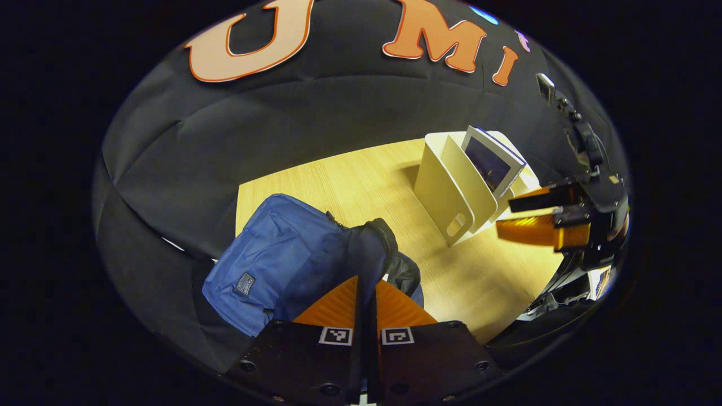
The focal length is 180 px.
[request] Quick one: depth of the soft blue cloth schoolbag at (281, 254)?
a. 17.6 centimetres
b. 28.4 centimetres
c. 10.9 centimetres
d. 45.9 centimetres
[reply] b. 28.4 centimetres
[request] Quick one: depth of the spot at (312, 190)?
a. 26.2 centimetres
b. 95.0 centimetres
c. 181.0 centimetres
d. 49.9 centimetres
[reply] d. 49.9 centimetres
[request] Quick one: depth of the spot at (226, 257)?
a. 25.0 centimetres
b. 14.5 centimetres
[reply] a. 25.0 centimetres
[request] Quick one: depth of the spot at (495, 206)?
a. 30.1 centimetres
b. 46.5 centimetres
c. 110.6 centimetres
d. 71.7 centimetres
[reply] a. 30.1 centimetres
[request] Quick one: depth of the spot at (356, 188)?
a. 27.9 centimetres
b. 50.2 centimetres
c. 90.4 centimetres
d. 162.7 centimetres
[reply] b. 50.2 centimetres
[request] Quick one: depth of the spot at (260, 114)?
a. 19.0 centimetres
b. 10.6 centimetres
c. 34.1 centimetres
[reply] c. 34.1 centimetres
